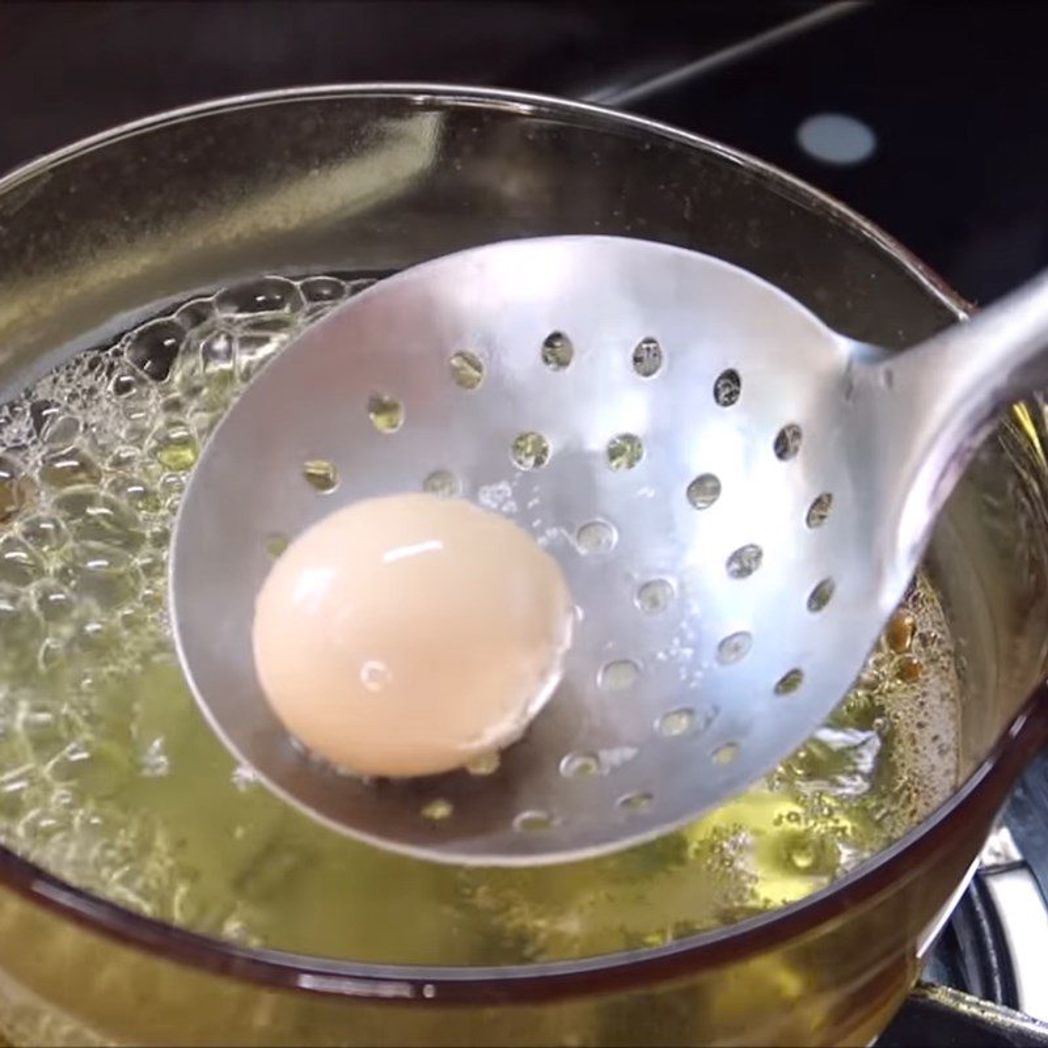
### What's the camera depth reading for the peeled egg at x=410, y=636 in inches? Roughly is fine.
I'd estimate 17 inches.

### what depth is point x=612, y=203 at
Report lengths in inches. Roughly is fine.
Estimated at 21 inches.

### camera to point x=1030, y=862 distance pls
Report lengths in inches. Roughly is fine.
Looks like 20 inches.

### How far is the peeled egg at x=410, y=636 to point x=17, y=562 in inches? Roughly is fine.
I'd say 4 inches.

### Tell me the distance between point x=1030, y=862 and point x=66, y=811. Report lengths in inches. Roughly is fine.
That's roughly 7 inches.

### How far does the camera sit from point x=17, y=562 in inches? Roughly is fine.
Depth: 20 inches.

